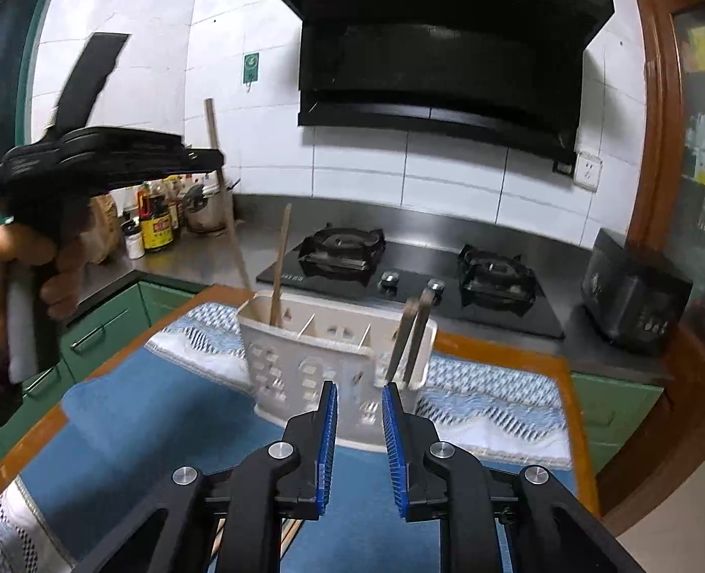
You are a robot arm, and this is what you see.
How far is the white perforated plastic utensil caddy @ (x=316, y=369) from where the picture was taken?
=> 28.4 cm.
please estimate depth for pixel (x=391, y=197)
=> 104.1 cm.
Does the gap between the lens and the blue woven mat @ (x=153, y=425) exceed 60 cm? Yes or no?
=> No.
Which is at a greater distance from the camera, pixel (x=384, y=558) or pixel (x=535, y=425)?
=> Pixel (x=535, y=425).
From where this photo was taken, how far away is pixel (x=285, y=510)?
=> 6.0 cm.
How far is pixel (x=523, y=294) from me, looking through this camera?
=> 71.9 cm.
What is the direct line distance between pixel (x=342, y=199) and the white perforated plastic utensil caddy @ (x=316, y=369)?
=> 87.8 cm.
farther from camera: pixel (x=514, y=398) or pixel (x=342, y=199)?
=> Pixel (x=342, y=199).
